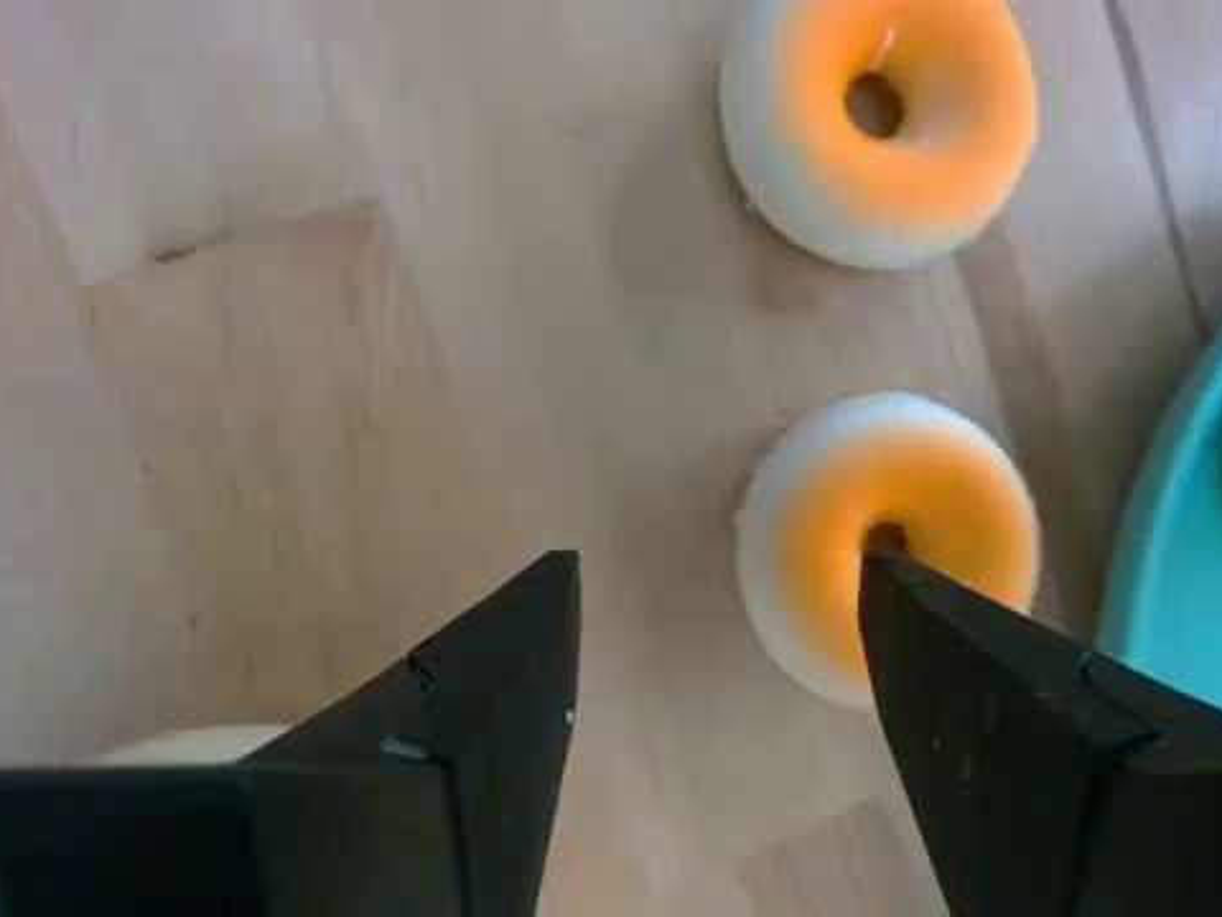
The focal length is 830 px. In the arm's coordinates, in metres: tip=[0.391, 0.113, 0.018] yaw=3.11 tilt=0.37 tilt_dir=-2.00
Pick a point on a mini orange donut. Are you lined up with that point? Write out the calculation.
Mini orange donut: at (882, 462)
Where the gripper would land: (704, 567)
Offset right in the picture ≈ 0.022 m
Offset up in the picture ≈ 0.017 m
Picture right, in the arm's axes = (cos(yaw), sin(yaw)) = (cos(3.11), sin(3.11)) = (-1.000, 0.032)
Picture up, in the arm's axes = (-sin(yaw), cos(yaw)) = (-0.032, -1.000)
Move = offset right * picture right + offset up * picture up = 0.022 * (-1.000, 0.032) + 0.017 * (-0.032, -1.000) = (-0.023, -0.016) m
New position = tip + move = (0.391, 0.113) + (-0.023, -0.016) = (0.368, 0.097) m
Distance to move = sqrt((-0.023)^2 + (-0.016)^2) = 0.028 m
Lined up (within 0.02 m)? 0.028 >= 0.02, so no
